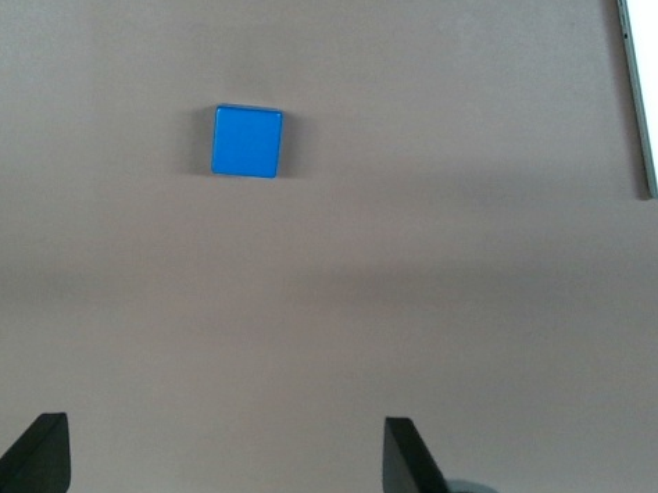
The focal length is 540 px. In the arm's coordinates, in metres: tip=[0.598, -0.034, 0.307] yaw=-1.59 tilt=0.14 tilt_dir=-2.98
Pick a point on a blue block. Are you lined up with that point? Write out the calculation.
Blue block: pixel (246, 132)
Spot straight below the gripper: (242, 215)
Error right in the image ~ 0.005 m
Error up in the image ~ 0.074 m
Image right, in the arm's axes = (cos(yaw), sin(yaw)) = (cos(-1.59), sin(-1.59)) = (-0.019, -1.000)
Image up, in the arm's axes = (-sin(yaw), cos(yaw)) = (1.000, -0.019)
Move = error right * image right + error up * image up = 0.005 * (-0.019, -1.000) + 0.074 * (1.000, -0.019) = (0.074, -0.006) m
Target = tip + move = (0.598, -0.034) + (0.074, -0.006) = (0.672, -0.040) m
Length of the move = sqrt(0.074**2 + (-0.006)**2) = 0.074 m
Lined up (within 0.02 m)? 0.074 >= 0.02, so no
